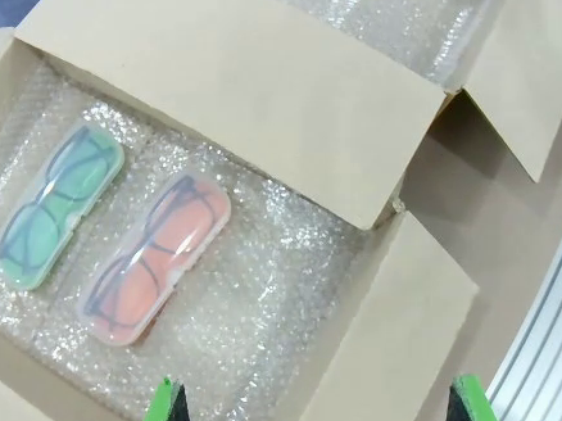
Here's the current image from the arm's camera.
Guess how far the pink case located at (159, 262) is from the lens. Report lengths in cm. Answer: Around 39 cm
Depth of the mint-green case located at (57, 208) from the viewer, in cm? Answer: Around 39 cm
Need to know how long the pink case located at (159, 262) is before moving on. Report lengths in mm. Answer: Around 173 mm
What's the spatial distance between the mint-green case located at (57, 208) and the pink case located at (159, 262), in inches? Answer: Around 5 in
